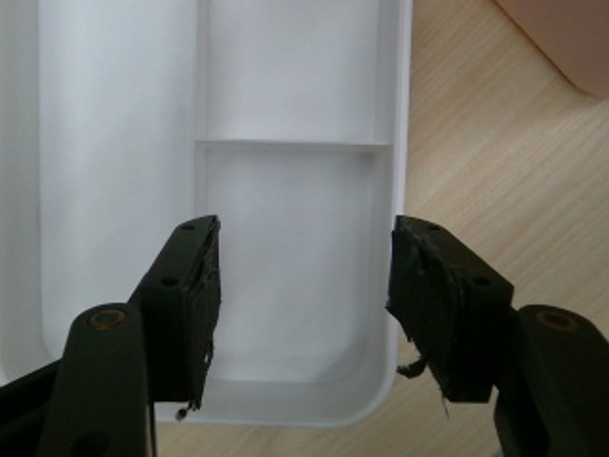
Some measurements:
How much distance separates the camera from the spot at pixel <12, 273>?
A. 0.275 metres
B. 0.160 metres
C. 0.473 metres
B. 0.160 metres
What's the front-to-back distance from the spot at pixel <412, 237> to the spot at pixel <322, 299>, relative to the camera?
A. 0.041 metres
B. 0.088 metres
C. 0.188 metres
B. 0.088 metres
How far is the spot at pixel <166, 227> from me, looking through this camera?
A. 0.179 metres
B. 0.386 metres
A. 0.179 metres
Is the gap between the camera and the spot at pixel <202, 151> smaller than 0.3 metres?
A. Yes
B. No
A. Yes
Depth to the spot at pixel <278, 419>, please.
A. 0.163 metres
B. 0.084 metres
A. 0.163 metres
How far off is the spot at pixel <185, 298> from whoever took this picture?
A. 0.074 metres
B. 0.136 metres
A. 0.074 metres
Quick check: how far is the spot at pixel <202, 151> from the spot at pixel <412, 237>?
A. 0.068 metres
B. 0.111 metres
B. 0.111 metres
